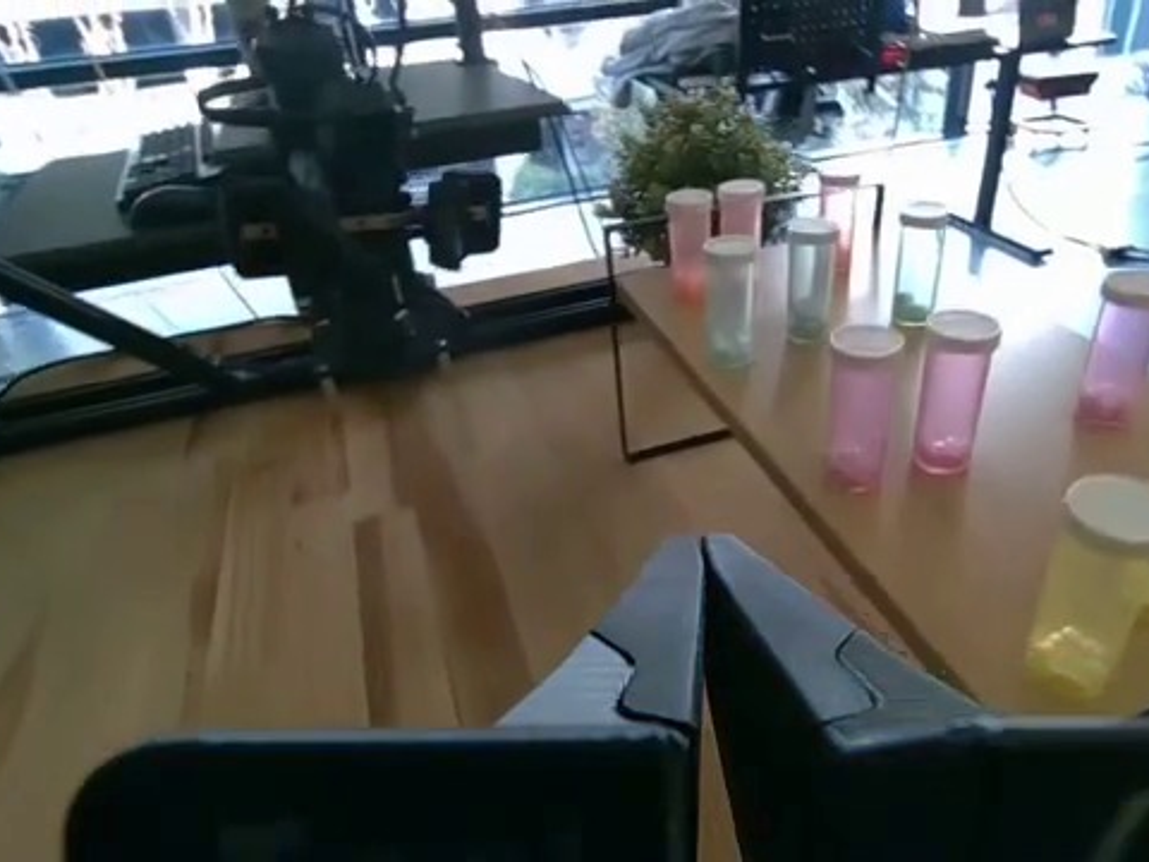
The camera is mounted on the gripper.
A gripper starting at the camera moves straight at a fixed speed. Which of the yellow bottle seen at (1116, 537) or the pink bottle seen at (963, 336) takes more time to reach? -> The pink bottle.
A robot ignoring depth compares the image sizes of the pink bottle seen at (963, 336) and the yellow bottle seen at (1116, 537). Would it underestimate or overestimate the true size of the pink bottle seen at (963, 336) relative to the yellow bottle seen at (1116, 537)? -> Underestimate.
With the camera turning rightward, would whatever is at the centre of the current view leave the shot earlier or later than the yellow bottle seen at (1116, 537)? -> Earlier.
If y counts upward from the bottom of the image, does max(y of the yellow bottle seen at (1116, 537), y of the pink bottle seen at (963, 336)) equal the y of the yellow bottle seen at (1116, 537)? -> No.
